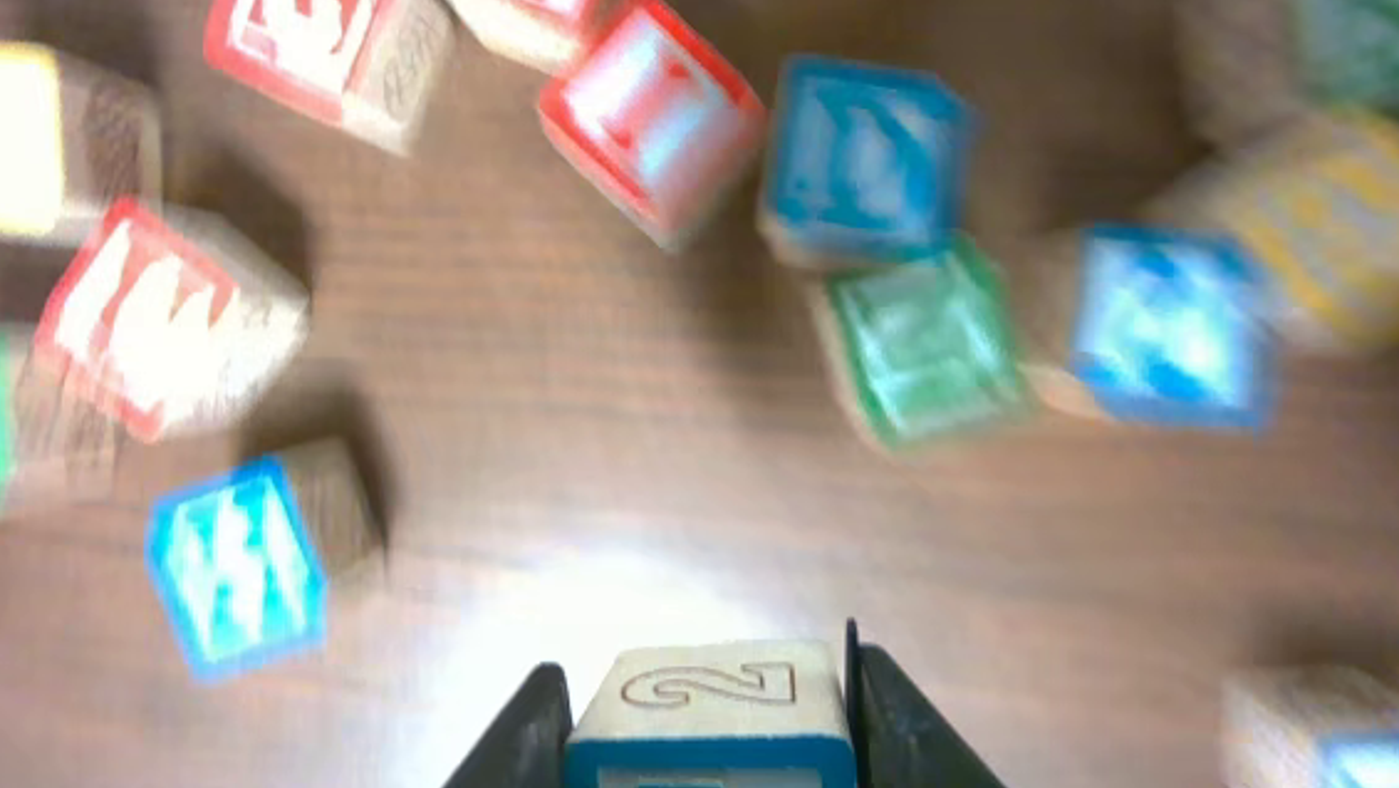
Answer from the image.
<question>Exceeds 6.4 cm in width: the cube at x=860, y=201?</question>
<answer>nope</answer>
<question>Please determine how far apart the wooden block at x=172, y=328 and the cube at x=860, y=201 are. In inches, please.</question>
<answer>5.3 in</answer>
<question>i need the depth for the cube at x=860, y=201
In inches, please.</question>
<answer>5.8 in</answer>
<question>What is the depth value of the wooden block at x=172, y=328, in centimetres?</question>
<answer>15.5 cm</answer>
